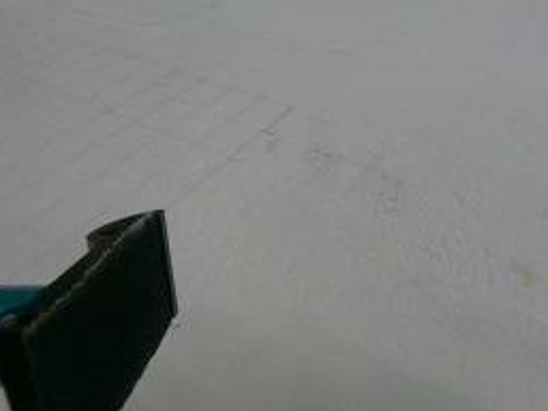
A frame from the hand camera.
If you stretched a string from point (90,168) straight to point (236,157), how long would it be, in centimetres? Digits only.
6.1
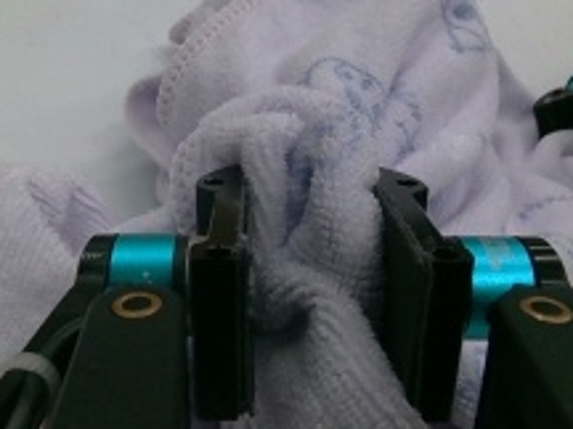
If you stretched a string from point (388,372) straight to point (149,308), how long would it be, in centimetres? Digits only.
3.7
